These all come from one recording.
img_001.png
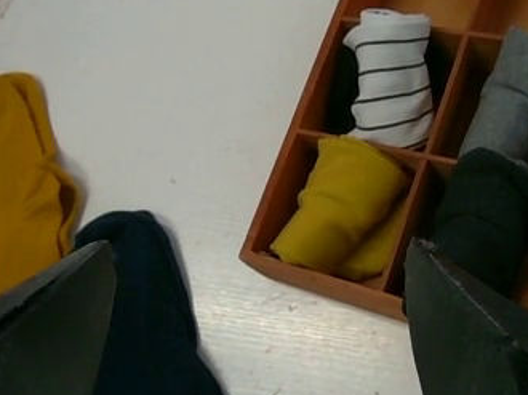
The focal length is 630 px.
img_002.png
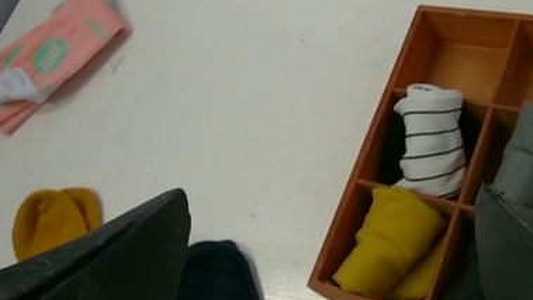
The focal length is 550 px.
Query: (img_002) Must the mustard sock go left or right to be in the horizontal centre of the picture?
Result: Left
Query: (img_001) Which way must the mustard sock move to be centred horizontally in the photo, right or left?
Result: Left
